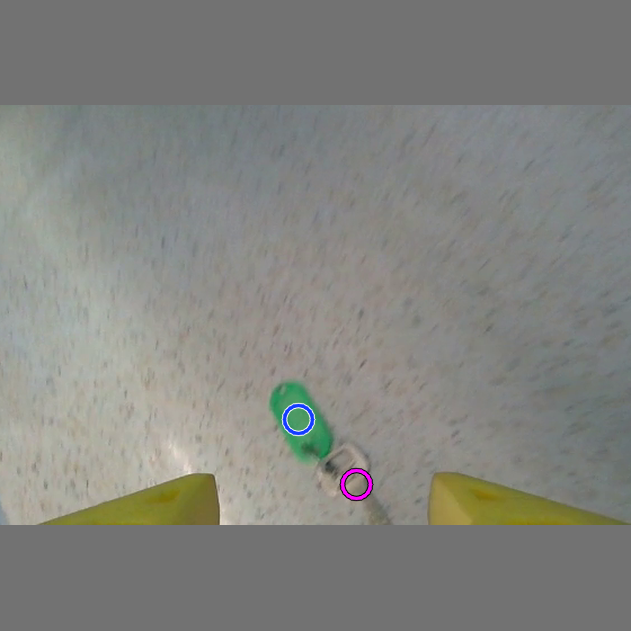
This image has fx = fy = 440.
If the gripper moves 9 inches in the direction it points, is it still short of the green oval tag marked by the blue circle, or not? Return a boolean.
false
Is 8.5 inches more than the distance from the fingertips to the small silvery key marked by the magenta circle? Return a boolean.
true
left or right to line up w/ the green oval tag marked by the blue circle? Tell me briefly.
Confirmed: left.
